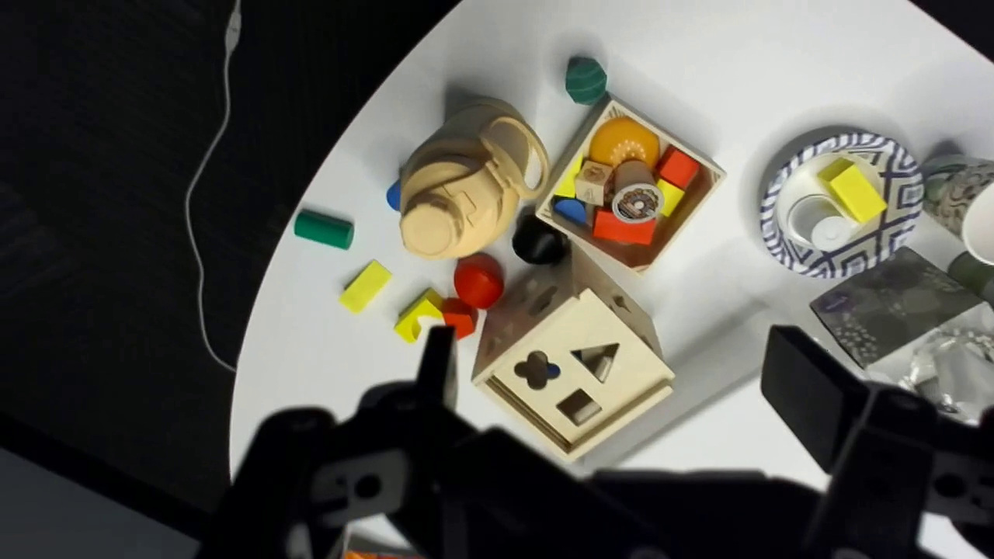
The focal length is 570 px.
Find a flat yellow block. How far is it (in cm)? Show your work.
Pixel: (364, 285)
Endpoints: (346, 308), (383, 267)
Size in pixels = √((383 - 346)² + (308 - 267)²) = 55 px
True size ≈ 7.0 cm
Depth = focal length · true size / size in pixels = 570 · 7.0 / 55 = 72.5 cm
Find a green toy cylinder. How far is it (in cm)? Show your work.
Pixel: (324, 230)
Endpoints: (295, 220), (352, 237)
Size in pixels = √((352 - 295)² + (237 - 220)²) = 59 px
True size ≈ 6.6 cm
Depth = focal length · true size / size in pixels = 570 · 6.6 / 59 = 63.8 cm
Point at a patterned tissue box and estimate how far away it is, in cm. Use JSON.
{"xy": [894, 307], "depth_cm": 57.1}
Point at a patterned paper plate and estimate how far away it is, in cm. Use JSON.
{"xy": [794, 185], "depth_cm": 59.5}
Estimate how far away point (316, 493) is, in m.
0.096
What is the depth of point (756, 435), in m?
0.595
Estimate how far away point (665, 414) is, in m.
0.627
